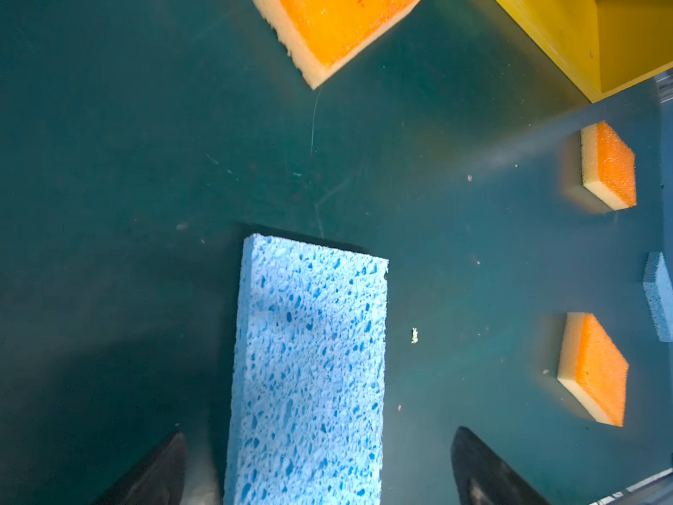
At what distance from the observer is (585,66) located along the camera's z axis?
36.3 cm

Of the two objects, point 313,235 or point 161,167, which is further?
point 313,235

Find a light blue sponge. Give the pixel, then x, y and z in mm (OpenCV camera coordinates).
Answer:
(310, 333), at (-12, 34, 124)

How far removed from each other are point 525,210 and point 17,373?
0.344 meters

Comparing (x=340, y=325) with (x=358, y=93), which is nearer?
(x=340, y=325)

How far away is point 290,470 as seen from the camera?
0.358ft

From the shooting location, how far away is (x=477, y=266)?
225 mm

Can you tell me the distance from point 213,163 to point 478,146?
208 millimetres

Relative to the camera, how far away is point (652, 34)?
1.206 feet

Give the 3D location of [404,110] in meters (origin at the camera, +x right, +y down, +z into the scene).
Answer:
(0.043, -0.085, 0.197)

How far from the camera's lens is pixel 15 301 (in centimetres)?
8.3

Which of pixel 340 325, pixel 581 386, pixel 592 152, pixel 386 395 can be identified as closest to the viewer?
pixel 340 325

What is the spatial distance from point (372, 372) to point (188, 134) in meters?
0.132

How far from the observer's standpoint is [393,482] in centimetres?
15.7

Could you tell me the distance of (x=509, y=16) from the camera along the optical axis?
293mm

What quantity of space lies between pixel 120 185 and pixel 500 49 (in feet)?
1.045

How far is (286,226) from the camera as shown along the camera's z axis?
5.49 inches

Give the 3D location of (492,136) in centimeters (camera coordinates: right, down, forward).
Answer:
(12.9, -8.9, 25.5)

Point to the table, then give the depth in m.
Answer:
(73, 219), 0.094 m
